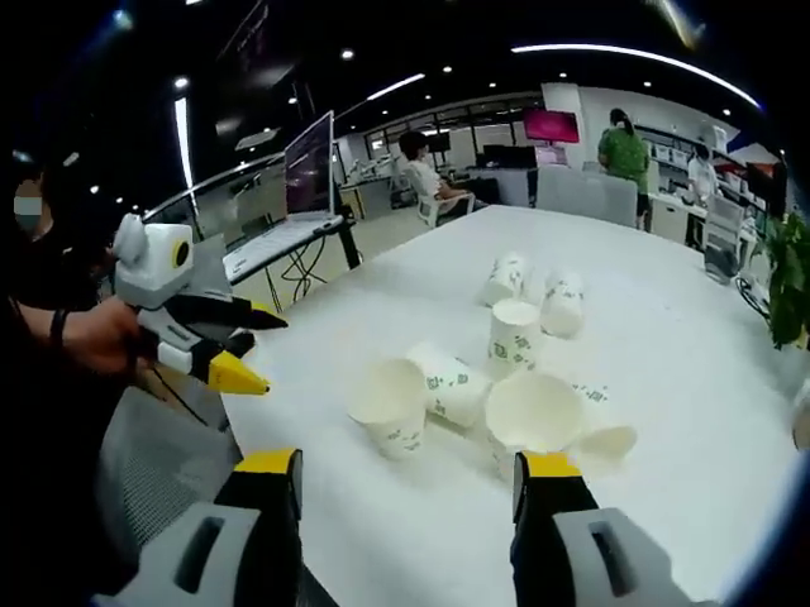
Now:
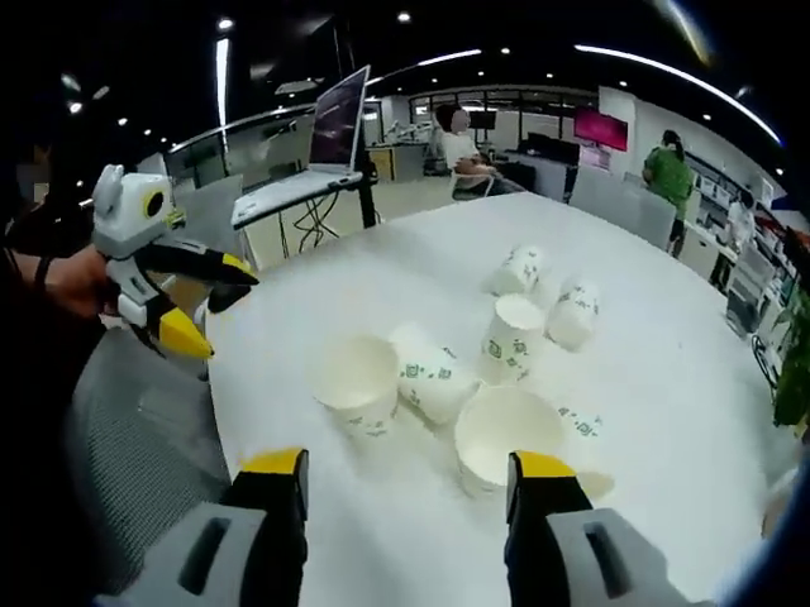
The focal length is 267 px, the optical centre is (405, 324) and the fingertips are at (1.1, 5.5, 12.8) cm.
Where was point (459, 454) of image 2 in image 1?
[498, 439]
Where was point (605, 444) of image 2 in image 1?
[619, 406]
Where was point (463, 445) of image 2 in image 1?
[500, 432]
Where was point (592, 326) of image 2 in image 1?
[582, 311]
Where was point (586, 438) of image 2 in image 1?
[599, 403]
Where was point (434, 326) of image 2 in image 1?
[443, 341]
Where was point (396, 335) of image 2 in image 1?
[412, 354]
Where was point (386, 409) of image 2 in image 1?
[420, 419]
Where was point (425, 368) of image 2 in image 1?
[444, 378]
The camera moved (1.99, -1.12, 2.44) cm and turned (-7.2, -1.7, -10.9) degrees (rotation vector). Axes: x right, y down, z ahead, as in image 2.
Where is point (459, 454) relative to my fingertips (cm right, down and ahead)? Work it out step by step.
Same point in image 1: (498, 439)
Lens distortion: large, but it has little effect on this depth
With the camera's turn undone = (498, 439) rotated by (7.2, 1.7, 10.9) degrees = (483, 417)
Disparity in y = 417 - 454 = -37 px
Pixels from centre = 417 - 324 = 93 px
Depth = (focal length * move down - pixels from centre * move ahead) / disparity = (267 * (-1.12) - 93 * 2.44) / (-37) = (-299.04 - 226.92) / (-37) = -525.96 / (-37) = 14.2 cm
Right of the camera ≈ 3.2 cm
Down from the camera ≈ 7.6 cm
Offset = (right, down, depth) - fingertips = (3.2, 7.6, 14.2) - (1.1, 5.5, 12.8) = (2.1, 2.1, 1.4) cm
Would the fingertips close on that exact spot? no
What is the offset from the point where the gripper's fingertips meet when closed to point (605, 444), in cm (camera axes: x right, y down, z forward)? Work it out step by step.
Same point in image 1: (619, 406)
Lens distortion: large, but it has little effect on this depth
With the camera's turn undone = (619, 406) rotated by (7.2, 1.7, 10.9) degrees = (607, 411)
Disparity in y = 411 - 444 = -33 px
Pixels from centre = 411 - 324 = 87 px
Depth = (focal length * move down - pixels from centre * move ahead) / disparity = (267 * (-1.12) - 87 * 2.44) / (-33) = (-299.04 - 212.28) / (-33) = -511.32 / (-33) = 15.5 cm
Right of the camera ≈ 16.2 cm
Down from the camera ≈ 9.7 cm
Offset = (right, down, depth) - fingertips = (16.2, 9.7, 15.5) - (1.1, 5.5, 12.8) = (15.1, 4.2, 2.7) cm
Would the fingertips close on that exact spot? no
